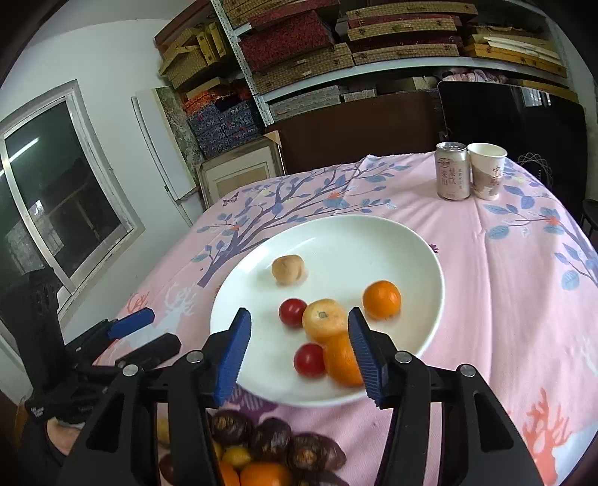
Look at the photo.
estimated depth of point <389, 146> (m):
0.982
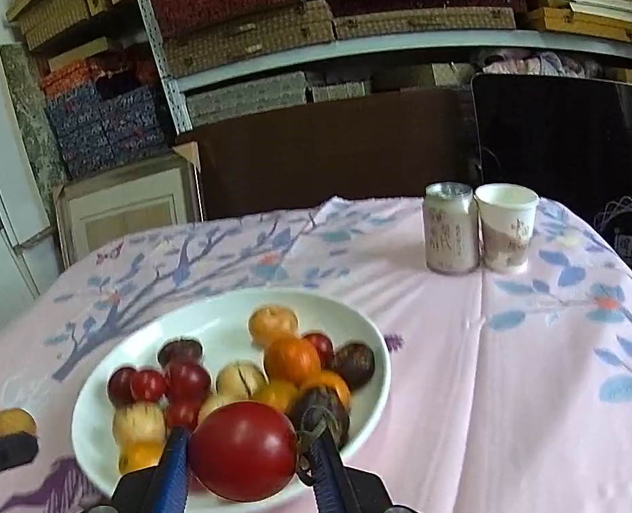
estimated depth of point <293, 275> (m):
0.513
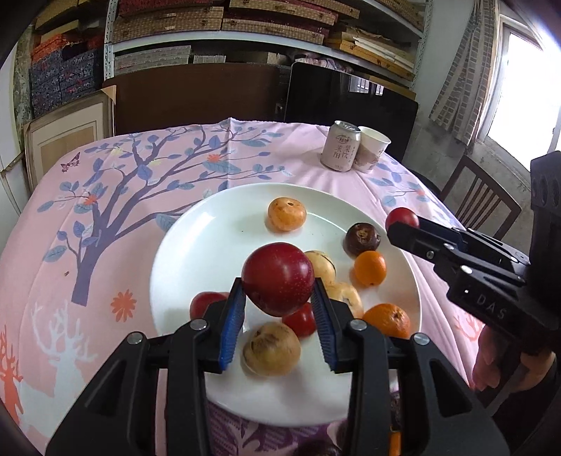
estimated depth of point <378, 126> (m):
1.140
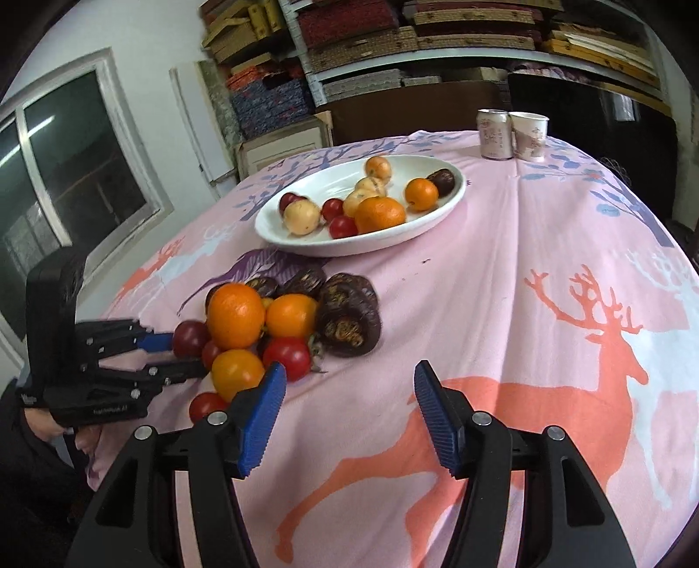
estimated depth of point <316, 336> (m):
0.170
